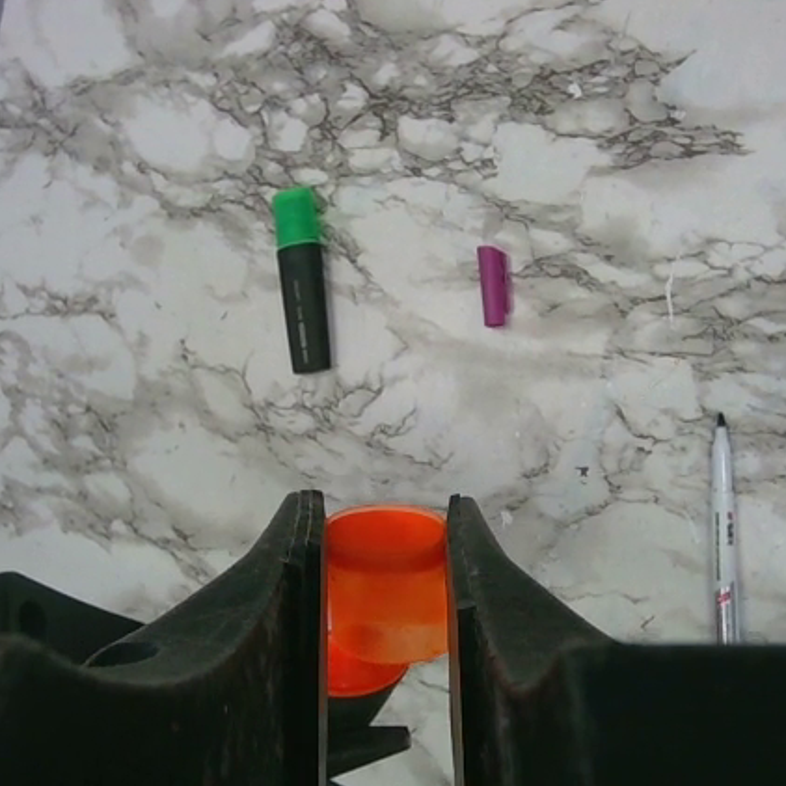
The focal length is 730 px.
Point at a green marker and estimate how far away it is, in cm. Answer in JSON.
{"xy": [295, 211], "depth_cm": 41.9}
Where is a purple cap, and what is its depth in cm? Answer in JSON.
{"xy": [494, 261], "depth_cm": 37.8}
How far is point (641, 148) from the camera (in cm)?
36.0
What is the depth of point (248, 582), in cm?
9.7
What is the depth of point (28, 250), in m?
0.53
